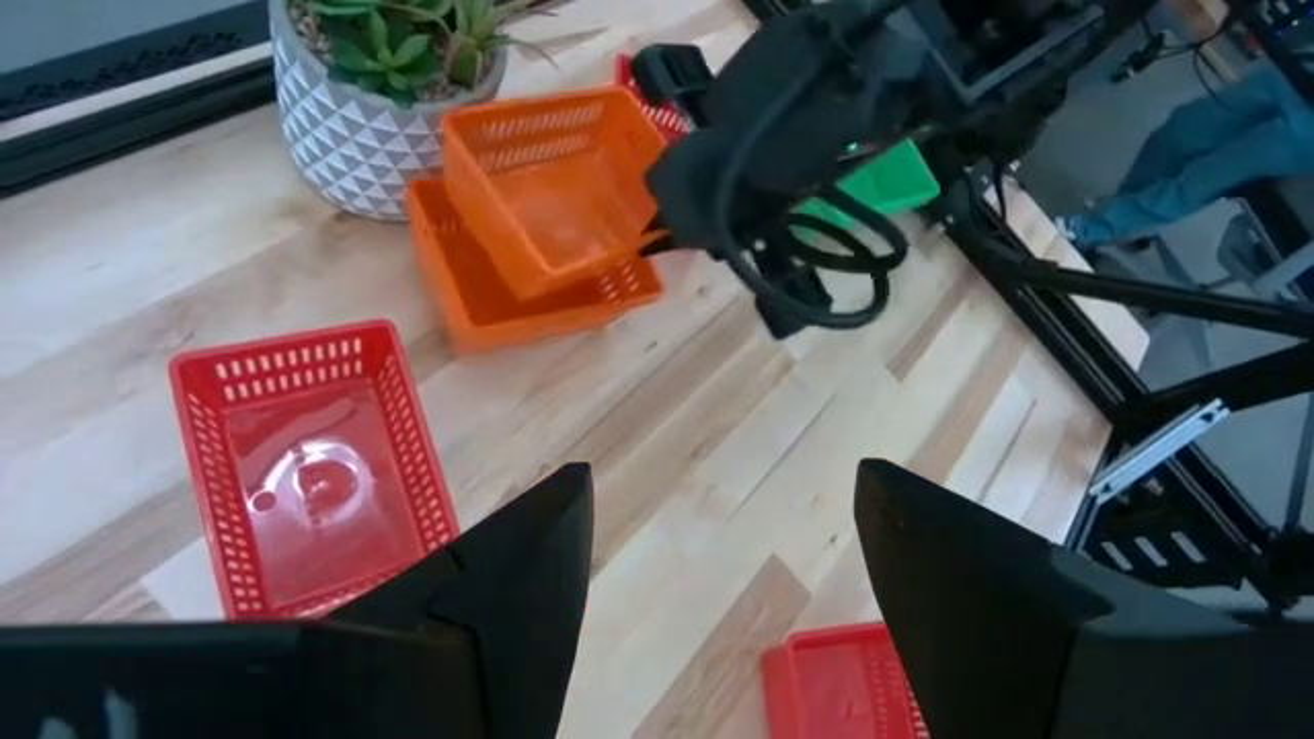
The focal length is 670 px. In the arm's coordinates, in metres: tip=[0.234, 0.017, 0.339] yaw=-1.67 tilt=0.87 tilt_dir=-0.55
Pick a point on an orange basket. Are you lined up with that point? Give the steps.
Orange basket: at (547, 175)
Spot straight below the gripper: (419, 618)
Error right in the picture ≈ 0.042 m
Error up in the picture ≈ 0.305 m
Picture right, in the arm's axes = (cos(yaw), sin(yaw)) = (cos(-1.67), sin(-1.67)) = (-0.099, -0.995)
Picture up, in the arm's axes = (-sin(yaw), cos(yaw)) = (0.995, -0.099)
Move = error right · picture right + error up · picture up = 0.042 · (-0.099, -0.995) + 0.305 · (0.995, -0.099) = (0.299, -0.072) m
Target = tip + move = (0.234, 0.017) + (0.299, -0.072) = (0.533, -0.055) m
Length of the move = √(0.299² + (-0.072)²) = 0.308 m
Lined up (within 0.02 m)? 0.308 ≥ 0.02, so no
